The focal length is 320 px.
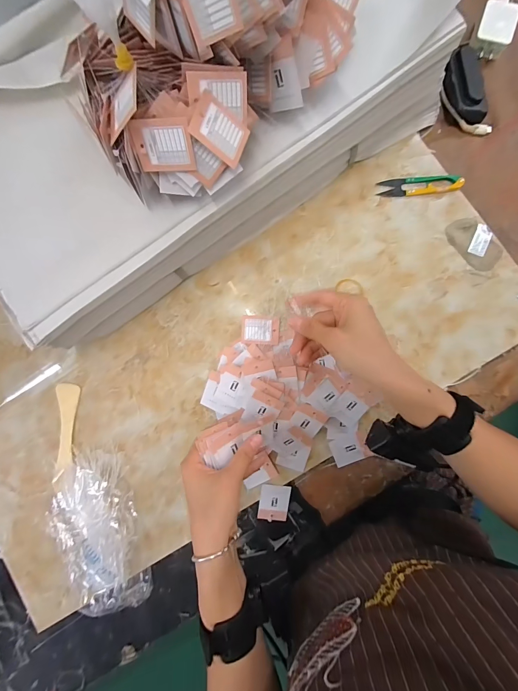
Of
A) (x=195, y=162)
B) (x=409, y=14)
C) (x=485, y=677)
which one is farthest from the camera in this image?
(x=409, y=14)

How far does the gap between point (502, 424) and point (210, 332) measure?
1.04 m

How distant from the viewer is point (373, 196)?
1.384 ft

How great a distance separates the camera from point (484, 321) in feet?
1.30

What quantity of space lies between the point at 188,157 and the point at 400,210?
28.5 cm

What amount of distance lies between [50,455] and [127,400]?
13.8 cm

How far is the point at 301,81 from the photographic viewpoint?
28.0 cm

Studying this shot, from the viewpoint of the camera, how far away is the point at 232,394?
1.316 ft

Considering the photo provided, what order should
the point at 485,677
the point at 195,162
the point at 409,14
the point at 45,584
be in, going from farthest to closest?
the point at 45,584 → the point at 409,14 → the point at 195,162 → the point at 485,677

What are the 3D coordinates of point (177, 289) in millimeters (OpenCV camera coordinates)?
(-115, -79, 443)

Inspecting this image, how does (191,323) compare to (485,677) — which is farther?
(191,323)

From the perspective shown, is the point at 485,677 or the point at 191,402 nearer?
the point at 485,677

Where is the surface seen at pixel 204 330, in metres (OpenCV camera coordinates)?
(-0.075, -0.021, 0.438)

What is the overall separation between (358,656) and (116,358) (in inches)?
16.02

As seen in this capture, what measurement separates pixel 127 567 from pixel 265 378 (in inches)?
12.61

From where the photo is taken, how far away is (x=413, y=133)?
0.42m

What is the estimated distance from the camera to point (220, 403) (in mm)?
423

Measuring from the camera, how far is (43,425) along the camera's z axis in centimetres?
45.7

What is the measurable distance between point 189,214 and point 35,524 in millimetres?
472

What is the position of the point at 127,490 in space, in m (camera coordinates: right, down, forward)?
(-0.179, 0.197, 0.428)

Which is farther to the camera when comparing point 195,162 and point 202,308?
point 202,308

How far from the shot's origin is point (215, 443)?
0.35 metres

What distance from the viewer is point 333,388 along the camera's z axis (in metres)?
0.39
